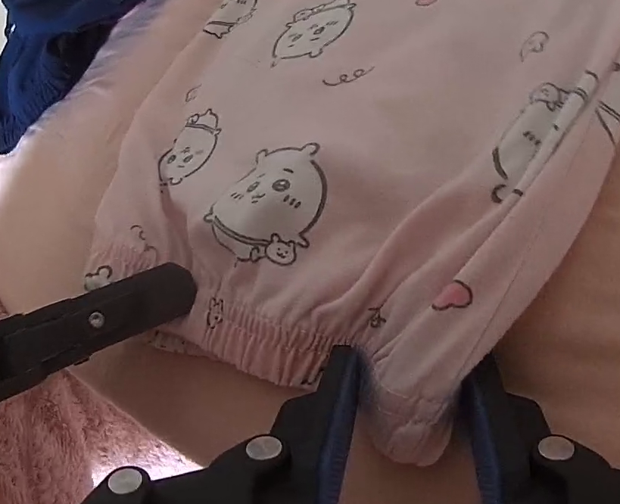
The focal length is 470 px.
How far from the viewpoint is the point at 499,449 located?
0.07 metres

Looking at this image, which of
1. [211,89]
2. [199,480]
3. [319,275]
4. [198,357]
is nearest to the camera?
[199,480]

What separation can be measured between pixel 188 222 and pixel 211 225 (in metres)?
0.01

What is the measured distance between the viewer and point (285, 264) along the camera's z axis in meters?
0.14

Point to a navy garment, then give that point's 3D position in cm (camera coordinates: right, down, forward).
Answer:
(66, 14), at (-21.9, -19.3, 32.2)

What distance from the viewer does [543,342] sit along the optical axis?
0.334 ft

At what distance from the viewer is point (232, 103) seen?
0.19 meters

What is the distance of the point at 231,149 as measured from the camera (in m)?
0.17

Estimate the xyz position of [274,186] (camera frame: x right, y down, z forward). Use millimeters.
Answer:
(-12, -21, 148)

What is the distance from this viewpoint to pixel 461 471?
10.3 centimetres

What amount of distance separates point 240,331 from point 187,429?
0.05 metres

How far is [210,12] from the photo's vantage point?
271 mm

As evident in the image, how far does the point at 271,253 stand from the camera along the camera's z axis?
14.3 cm

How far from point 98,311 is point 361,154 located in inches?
3.79

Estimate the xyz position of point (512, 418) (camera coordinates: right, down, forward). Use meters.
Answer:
(0.038, 0.033, 0.081)

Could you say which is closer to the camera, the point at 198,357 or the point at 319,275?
the point at 319,275

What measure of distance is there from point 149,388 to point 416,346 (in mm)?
120

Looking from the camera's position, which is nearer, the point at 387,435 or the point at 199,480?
the point at 199,480
